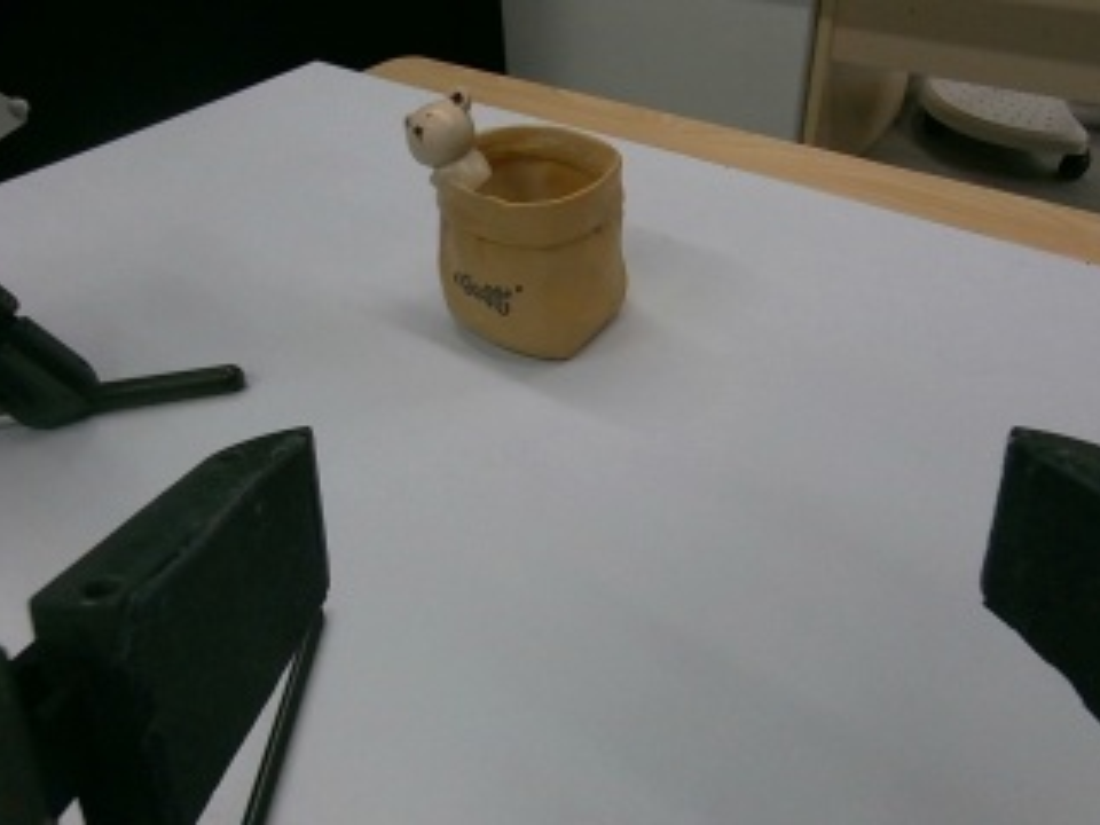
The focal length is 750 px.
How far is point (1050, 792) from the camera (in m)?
0.192
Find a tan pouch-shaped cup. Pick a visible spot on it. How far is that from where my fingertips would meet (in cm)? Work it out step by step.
Where the fingertips would meet: at (645, 456), depth ~ 11.2 cm
Tan pouch-shaped cup: at (534, 242), depth ~ 28.7 cm
Ahead = object depth - fingertip depth = 28.7 - 11.2 = 17.5 cm
Right of the fingertips ~ -2.9 cm
Down from the fingertips ~ -7.2 cm
Distance = sqrt(ahead**2 + right**2 + down**2) = sqrt(17.5**2 + (-2.9)**2 + (-7.2)**2) = 19.1 cm
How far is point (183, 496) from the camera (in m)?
0.075
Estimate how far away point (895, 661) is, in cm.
22.0
